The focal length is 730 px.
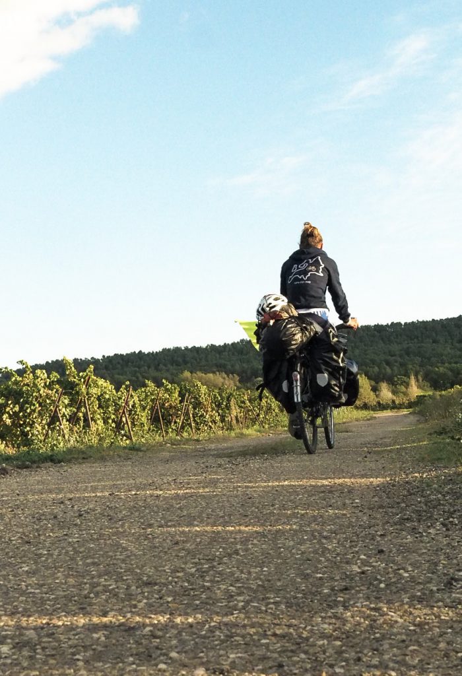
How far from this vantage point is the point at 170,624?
283 cm

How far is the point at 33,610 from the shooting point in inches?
122

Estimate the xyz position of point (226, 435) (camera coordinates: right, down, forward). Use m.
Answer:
(-0.17, 3.78, 28.39)

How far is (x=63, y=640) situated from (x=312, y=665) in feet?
3.01

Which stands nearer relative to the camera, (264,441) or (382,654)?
(382,654)

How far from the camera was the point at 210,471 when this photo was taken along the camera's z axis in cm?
984

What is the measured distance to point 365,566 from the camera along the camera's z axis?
3.71 metres

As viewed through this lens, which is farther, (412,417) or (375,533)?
(412,417)

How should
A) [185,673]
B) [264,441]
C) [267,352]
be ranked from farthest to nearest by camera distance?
[264,441] → [267,352] → [185,673]

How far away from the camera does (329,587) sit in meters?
3.32

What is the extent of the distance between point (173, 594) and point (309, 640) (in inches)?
34.4

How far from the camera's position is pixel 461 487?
605cm

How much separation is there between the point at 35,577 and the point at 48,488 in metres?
5.26

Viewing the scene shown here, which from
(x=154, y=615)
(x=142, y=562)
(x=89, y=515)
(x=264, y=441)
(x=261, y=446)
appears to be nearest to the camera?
(x=154, y=615)

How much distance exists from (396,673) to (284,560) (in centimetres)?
164

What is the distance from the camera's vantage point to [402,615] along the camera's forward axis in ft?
9.31

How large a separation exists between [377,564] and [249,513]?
189 centimetres

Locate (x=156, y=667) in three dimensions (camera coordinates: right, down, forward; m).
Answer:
(-0.24, 1.07, 2.38)

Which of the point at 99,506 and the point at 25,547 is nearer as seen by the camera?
the point at 25,547

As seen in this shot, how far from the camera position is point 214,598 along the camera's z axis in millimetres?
3195

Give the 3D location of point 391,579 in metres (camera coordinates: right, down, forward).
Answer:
(0.75, 1.13, 3.42)

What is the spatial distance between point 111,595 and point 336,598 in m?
1.00

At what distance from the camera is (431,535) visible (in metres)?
4.40
